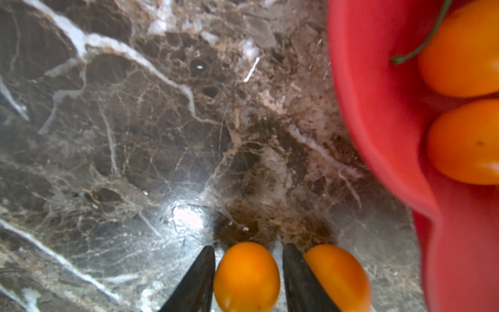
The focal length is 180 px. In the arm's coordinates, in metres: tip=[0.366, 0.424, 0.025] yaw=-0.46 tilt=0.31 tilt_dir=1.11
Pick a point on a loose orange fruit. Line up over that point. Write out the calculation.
Loose orange fruit: pixel (247, 278)
Where the gripper would land: (249, 255)
Offset right in the picture ≈ -0.001 m
Offset up in the picture ≈ 0.003 m
Picture right, in the arm's axes = (cos(yaw), sin(yaw)) = (cos(-0.46), sin(-0.46)) = (0.896, -0.444)
Picture up, in the arm's axes = (-sin(yaw), cos(yaw)) = (0.444, 0.896)
Move = offset right × picture right + offset up × picture up = -0.001 × (0.896, -0.444) + 0.003 × (0.444, 0.896) = (0.000, 0.003) m
Goal = tip + move = (0.366, 0.424) + (0.000, 0.003) = (0.366, 0.427) m
Length of the move = √(0.000² + 0.003²) = 0.003 m
Lined up to begin with (within 0.02 m)? 0.003 < 0.02, so yes
